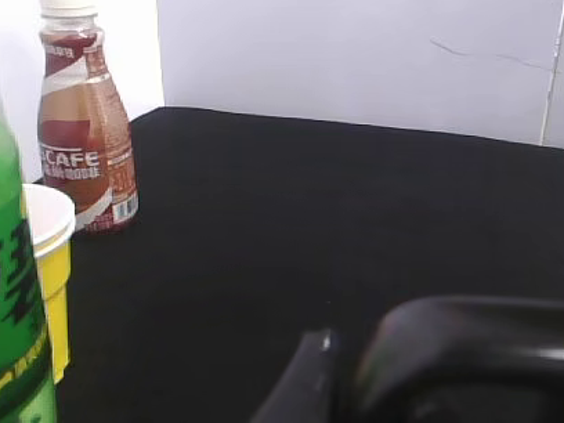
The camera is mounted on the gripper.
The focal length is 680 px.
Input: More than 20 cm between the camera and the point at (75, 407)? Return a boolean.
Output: true
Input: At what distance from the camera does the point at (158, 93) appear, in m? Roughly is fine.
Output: The depth is 0.74 m.
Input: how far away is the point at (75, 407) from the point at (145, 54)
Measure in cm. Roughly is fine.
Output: My estimate is 47 cm.
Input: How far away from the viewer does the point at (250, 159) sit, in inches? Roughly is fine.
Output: It's about 24 in away.
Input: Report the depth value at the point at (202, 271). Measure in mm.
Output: Estimated at 427 mm.
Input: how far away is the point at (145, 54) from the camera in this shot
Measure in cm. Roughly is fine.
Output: It's roughly 71 cm from the lens.
